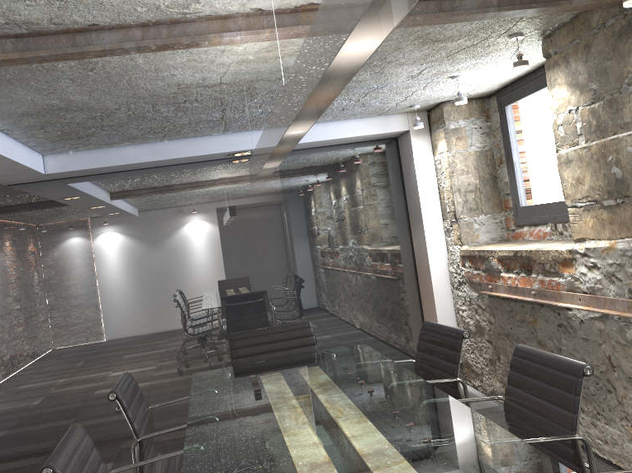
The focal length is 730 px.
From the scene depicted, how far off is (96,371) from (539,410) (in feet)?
13.4

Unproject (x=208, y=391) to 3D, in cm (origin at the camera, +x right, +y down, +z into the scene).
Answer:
(-47, 68, 324)

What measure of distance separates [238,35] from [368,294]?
3590 millimetres

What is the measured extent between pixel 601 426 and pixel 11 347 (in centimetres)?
415

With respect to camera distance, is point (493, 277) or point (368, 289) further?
point (368, 289)

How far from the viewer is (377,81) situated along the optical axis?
4.20m

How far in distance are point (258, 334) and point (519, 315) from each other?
156cm

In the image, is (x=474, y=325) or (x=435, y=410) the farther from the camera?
(x=474, y=325)

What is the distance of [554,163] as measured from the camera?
14.9ft

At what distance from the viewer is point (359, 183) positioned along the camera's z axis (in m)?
5.91

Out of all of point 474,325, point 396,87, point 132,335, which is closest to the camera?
point 396,87

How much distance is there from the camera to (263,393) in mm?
3034

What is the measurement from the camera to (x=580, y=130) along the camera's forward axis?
11.3 ft

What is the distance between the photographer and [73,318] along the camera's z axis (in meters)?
5.60

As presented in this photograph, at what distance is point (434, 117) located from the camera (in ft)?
18.0

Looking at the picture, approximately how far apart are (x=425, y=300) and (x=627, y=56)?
317 cm

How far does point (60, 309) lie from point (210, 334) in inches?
44.8

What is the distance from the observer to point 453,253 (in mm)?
5445

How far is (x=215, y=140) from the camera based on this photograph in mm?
5369

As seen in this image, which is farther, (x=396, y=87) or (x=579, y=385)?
(x=396, y=87)

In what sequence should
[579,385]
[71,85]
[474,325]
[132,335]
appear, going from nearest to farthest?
[579,385]
[71,85]
[474,325]
[132,335]

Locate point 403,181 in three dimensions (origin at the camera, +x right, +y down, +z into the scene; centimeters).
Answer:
(72, -45, 596)

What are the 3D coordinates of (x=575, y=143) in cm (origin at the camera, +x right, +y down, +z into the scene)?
(124, -45, 348)
